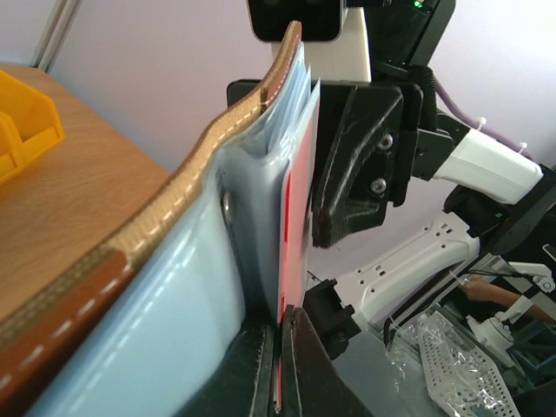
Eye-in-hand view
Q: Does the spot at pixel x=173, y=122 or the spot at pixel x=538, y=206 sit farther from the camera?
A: The spot at pixel x=173, y=122.
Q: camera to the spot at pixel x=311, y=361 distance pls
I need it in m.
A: ~0.064 m.
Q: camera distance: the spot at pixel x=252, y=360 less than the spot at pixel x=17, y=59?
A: Yes.
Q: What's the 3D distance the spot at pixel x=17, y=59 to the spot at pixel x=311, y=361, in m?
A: ~0.920 m.
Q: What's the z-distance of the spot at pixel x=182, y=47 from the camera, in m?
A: ~0.702 m.
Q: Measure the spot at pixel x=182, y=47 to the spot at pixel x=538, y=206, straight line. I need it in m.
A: ~0.674 m.
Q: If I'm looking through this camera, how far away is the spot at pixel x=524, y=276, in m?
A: ~0.682 m.
